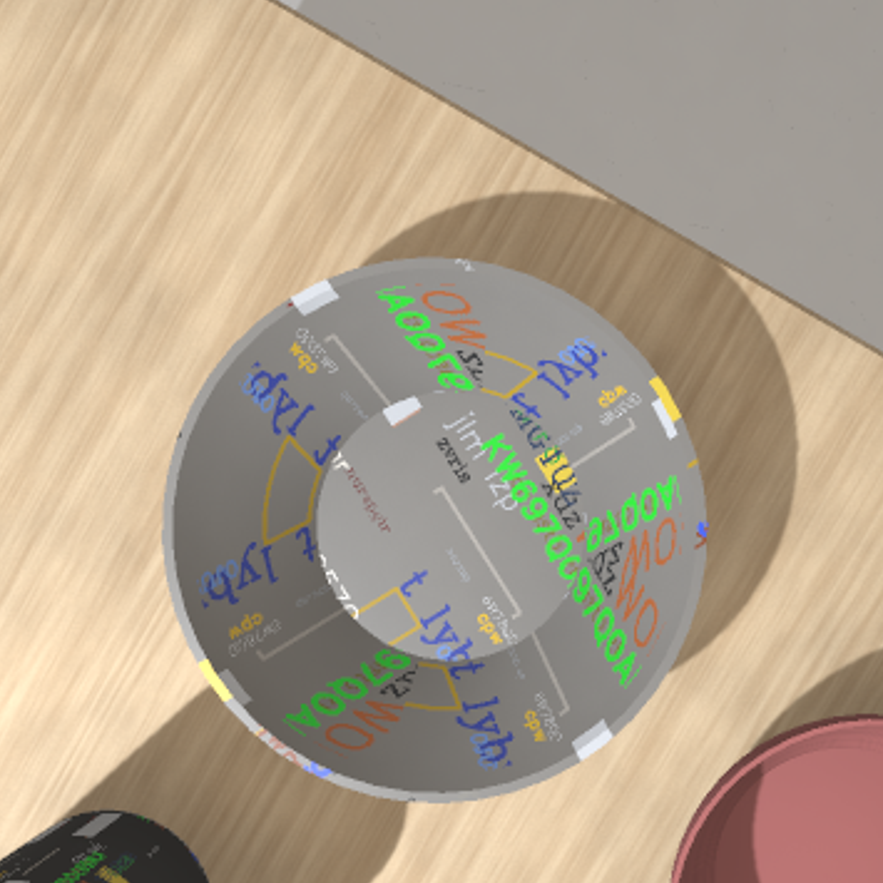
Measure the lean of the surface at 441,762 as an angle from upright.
34°

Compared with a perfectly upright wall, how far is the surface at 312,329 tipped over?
34°

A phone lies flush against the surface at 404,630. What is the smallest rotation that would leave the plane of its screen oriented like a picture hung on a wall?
90°

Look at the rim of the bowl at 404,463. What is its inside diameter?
6 inches

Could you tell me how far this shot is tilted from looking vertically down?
7°

